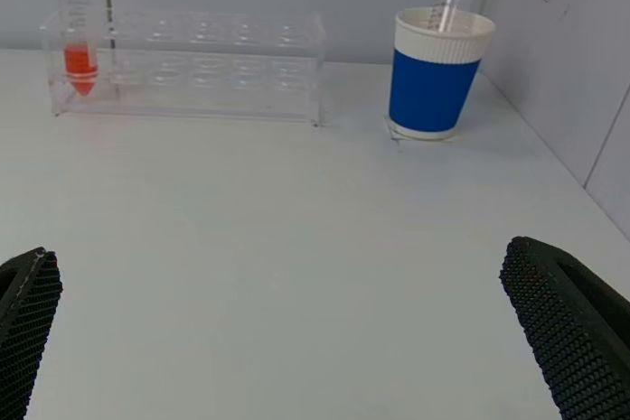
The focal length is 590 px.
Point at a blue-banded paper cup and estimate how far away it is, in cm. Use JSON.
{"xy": [437, 55], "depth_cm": 45.2}
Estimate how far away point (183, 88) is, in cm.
52.9
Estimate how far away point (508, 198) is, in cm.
43.2
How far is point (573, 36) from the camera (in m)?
0.47
